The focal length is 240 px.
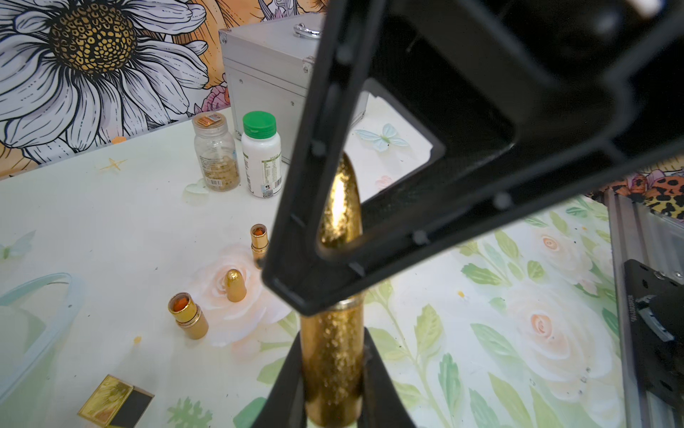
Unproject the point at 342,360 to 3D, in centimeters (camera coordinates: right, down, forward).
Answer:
(0.2, 4.2, 7.1)

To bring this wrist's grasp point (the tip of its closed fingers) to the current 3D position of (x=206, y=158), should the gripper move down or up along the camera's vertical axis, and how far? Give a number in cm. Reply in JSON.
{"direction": "up", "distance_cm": 11.0}

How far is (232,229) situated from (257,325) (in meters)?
0.13

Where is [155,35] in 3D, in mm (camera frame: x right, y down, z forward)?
(-296, -264, 397)

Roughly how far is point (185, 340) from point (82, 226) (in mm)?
203

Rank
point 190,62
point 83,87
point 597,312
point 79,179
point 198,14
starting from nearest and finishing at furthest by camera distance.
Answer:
point 597,312 < point 79,179 < point 83,87 < point 198,14 < point 190,62

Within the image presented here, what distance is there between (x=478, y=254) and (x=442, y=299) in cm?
10.4

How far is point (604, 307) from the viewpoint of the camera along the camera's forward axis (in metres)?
0.32

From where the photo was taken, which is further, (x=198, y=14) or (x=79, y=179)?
(x=198, y=14)

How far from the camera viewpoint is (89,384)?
0.20 m

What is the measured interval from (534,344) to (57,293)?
0.51 m

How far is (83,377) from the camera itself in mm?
203

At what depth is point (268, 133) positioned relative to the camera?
0.986 feet

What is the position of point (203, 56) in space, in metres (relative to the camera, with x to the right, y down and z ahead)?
(-0.256, -0.274, 0.468)

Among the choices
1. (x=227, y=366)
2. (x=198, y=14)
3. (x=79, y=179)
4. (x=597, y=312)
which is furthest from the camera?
(x=198, y=14)

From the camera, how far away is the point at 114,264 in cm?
26.9

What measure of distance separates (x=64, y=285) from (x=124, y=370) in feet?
0.39

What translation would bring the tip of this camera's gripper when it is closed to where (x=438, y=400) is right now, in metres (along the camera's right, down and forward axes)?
(0.097, 0.120, 0.130)

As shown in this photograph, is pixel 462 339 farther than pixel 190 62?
No

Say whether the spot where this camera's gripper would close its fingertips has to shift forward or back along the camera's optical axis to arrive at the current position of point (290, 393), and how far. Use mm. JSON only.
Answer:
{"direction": "back", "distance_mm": 28}

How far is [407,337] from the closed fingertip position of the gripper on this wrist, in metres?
0.20

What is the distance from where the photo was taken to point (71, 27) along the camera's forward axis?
0.33 meters

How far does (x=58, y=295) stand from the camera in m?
0.24

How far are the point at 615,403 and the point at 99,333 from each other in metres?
0.51

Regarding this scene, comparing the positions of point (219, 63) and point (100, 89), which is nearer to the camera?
point (100, 89)

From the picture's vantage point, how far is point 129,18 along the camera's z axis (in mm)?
363

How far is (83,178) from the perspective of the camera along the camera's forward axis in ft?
1.12
